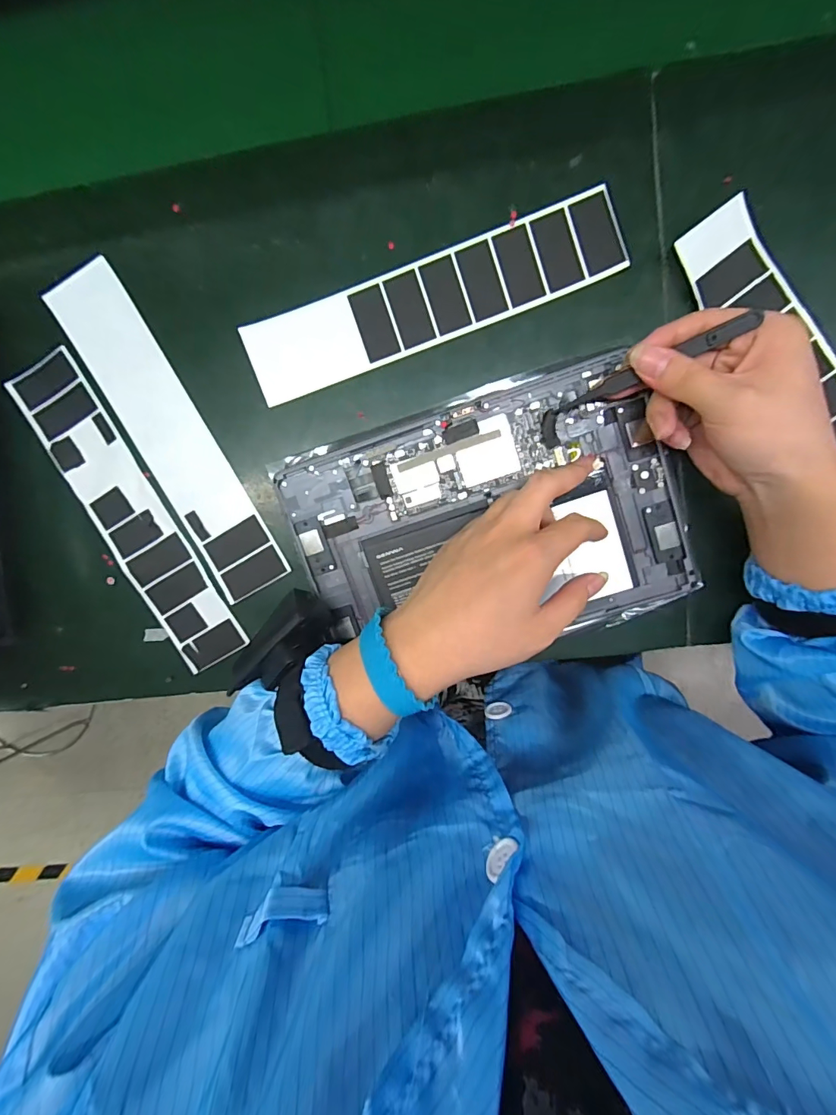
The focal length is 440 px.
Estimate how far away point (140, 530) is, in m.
0.35
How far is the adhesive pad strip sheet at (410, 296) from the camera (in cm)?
31.5
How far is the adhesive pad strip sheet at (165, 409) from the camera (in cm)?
34.9
